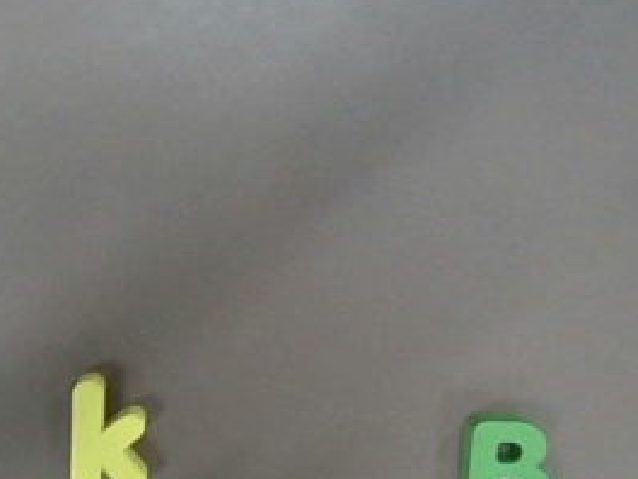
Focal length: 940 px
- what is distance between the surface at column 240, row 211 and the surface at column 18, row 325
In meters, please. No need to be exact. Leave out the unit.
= 0.07
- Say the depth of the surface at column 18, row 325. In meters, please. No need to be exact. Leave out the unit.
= 0.26
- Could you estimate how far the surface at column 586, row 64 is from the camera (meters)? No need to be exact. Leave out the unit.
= 0.27
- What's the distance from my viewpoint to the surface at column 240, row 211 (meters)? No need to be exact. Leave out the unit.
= 0.26
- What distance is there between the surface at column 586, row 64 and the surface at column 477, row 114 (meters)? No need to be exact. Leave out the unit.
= 0.03
